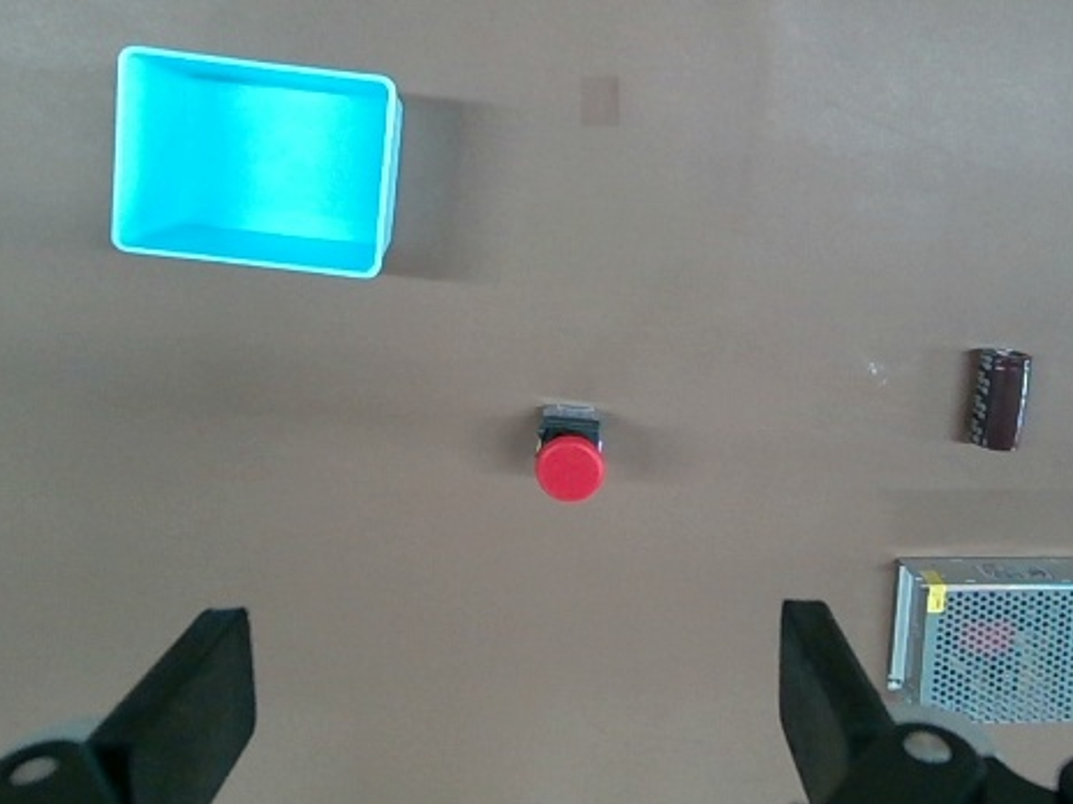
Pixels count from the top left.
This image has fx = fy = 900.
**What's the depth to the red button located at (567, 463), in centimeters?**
~50.4 centimeters.

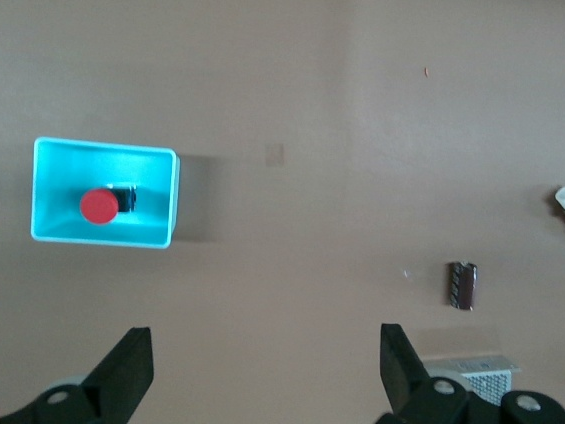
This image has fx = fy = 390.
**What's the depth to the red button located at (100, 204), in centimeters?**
~40.4 centimeters.

